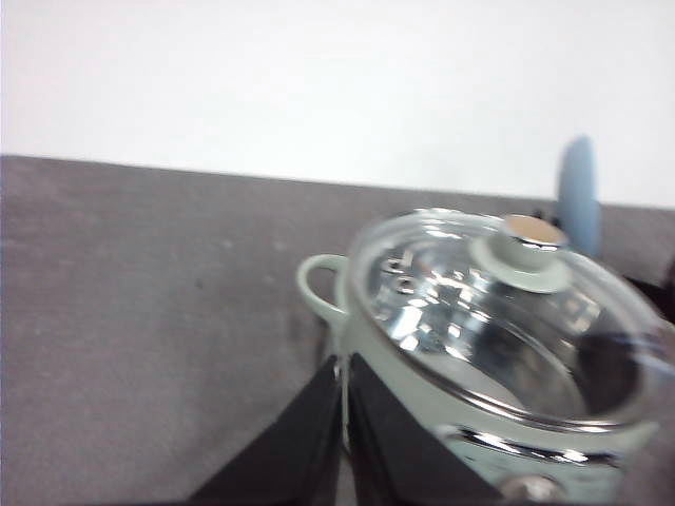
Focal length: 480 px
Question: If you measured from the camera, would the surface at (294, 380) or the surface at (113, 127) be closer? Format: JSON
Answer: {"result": "surface at (294, 380)"}

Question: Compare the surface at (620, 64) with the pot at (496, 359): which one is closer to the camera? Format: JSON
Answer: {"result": "pot at (496, 359)"}

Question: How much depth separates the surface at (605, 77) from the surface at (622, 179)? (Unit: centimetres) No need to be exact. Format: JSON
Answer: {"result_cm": 14}

